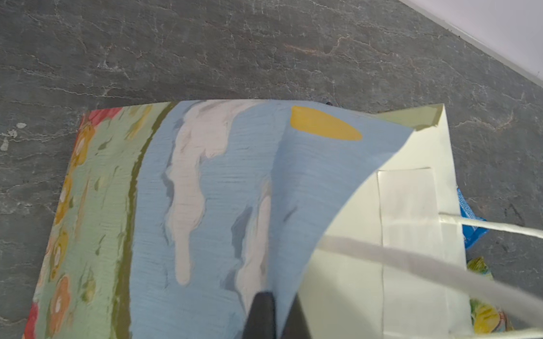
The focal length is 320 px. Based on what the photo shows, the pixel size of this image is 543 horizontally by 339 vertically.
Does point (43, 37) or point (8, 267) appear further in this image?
point (43, 37)

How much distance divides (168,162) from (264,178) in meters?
0.051

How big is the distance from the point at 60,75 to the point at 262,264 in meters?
0.334

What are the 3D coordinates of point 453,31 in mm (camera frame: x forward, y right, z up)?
(601, 346, 249)

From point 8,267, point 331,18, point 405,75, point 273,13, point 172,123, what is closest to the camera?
point 172,123

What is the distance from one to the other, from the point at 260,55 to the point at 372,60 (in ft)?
0.632

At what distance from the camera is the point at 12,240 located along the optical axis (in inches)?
11.48

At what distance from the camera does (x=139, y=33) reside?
0.362m

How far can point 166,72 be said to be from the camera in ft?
1.207

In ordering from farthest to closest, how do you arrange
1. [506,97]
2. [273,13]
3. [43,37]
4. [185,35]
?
[506,97] → [273,13] → [185,35] → [43,37]

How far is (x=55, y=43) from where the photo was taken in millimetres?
326

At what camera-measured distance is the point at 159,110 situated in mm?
166

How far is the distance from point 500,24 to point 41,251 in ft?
2.578

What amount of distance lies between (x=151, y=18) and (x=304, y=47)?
209mm

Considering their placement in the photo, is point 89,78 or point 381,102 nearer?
point 89,78

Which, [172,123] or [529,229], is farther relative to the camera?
[529,229]

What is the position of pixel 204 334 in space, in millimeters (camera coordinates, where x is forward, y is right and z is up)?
(102, -20, -45)

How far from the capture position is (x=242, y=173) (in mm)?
116

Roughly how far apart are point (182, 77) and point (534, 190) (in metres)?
0.639

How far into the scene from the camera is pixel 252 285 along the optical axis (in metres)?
0.098

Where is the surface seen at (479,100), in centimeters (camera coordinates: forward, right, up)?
(59.1, 37.9, 12.1)

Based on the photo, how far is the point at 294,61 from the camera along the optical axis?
442 mm

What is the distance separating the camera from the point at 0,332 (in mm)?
282
